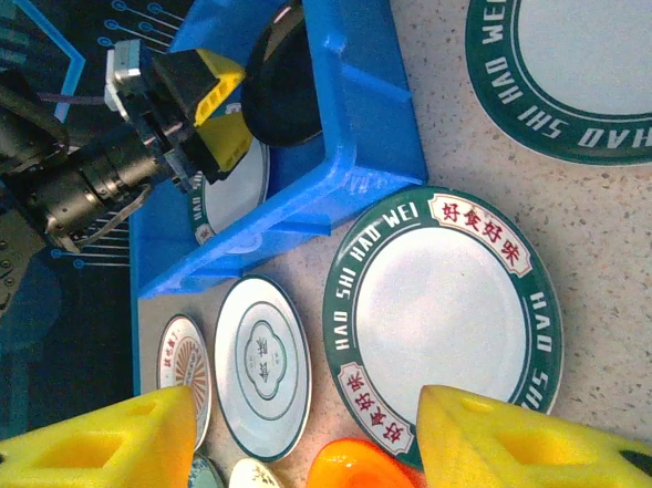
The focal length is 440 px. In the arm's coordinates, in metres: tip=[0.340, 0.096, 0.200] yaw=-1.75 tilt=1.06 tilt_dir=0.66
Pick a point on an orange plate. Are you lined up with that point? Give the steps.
Orange plate: pixel (353, 475)
Spot straight below the gripper: (619, 355)
Gap right in the picture ≈ -0.178 m
Gap up in the picture ≈ -0.097 m
Picture right, in the arm's axes = (cos(yaw), sin(yaw)) = (cos(-1.75), sin(-1.75)) = (-0.178, -0.984)
Picture up, in the arm's axes = (-sin(yaw), cos(yaw)) = (0.984, -0.178)
Move = gap right × picture right + gap up × picture up = -0.178 × (-0.178, -0.984) + (-0.097) × (0.984, -0.178) = (-0.064, 0.192) m
New position = tip + move = (0.340, 0.096) + (-0.064, 0.192) = (0.276, 0.288) m
Length of the move = √((-0.064)² + 0.192²) = 0.202 m
Lined up (within 0.02 m)? 0.202 ≥ 0.02, so no
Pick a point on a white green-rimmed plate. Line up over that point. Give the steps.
White green-rimmed plate: pixel (261, 357)
Spot straight below the gripper: (619, 355)
Gap right in the picture ≈ -0.310 m
Gap up in the picture ≈ -0.020 m
Picture right, in the arm's axes = (cos(yaw), sin(yaw)) = (cos(-1.75), sin(-1.75)) = (-0.178, -0.984)
Picture up, in the arm's axes = (-sin(yaw), cos(yaw)) = (0.984, -0.178)
Move = gap right × picture right + gap up × picture up = -0.310 × (-0.178, -0.984) + (-0.020) × (0.984, -0.178) = (0.036, 0.309) m
New position = tip + move = (0.340, 0.096) + (0.036, 0.309) = (0.376, 0.405) m
Length of the move = √(0.036² + 0.309²) = 0.311 m
Lined up before the move (within 0.02 m)? 0.311 ≥ 0.02, so no
